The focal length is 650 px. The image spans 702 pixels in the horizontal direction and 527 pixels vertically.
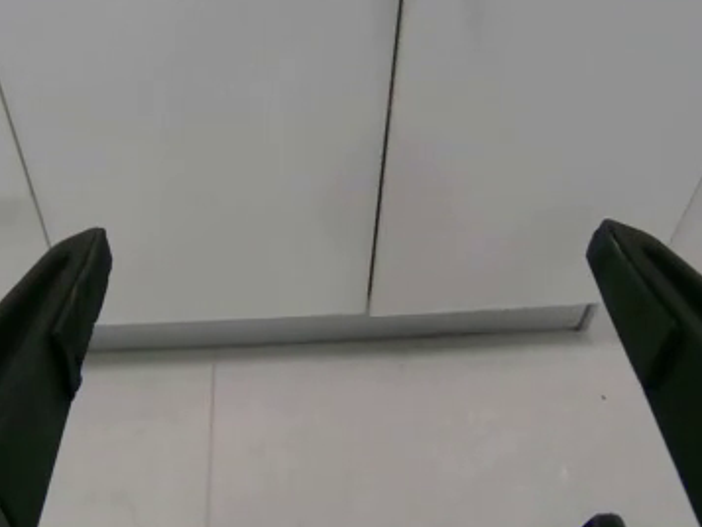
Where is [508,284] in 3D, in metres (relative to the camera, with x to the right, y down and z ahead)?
(0.206, 0.029, 0.868)

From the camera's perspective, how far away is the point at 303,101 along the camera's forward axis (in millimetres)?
675

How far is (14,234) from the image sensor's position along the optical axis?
0.72 meters

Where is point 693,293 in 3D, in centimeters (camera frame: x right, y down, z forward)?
(5.6, 0.5, 11.0)

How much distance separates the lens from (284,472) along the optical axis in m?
0.80

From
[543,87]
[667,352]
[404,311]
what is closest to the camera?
[667,352]

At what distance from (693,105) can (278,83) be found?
452mm

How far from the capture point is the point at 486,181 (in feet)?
2.48

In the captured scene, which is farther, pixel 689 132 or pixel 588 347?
pixel 588 347

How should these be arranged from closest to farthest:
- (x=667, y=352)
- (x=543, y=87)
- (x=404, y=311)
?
(x=667, y=352)
(x=543, y=87)
(x=404, y=311)

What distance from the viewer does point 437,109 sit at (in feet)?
2.26

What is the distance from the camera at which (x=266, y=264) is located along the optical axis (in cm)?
79.9

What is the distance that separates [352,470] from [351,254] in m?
0.27

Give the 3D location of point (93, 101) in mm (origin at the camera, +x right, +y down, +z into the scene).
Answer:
(-259, -162, 638)

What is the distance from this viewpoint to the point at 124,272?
76.8 centimetres

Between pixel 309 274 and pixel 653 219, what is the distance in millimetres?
431

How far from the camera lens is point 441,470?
82.1cm

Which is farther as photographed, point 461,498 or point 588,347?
point 588,347

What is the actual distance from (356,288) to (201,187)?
0.25 meters

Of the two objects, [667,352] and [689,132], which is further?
[689,132]

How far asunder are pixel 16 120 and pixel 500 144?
0.51 metres

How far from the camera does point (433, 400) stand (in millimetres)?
897

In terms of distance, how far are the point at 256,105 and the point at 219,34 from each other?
8.0 centimetres
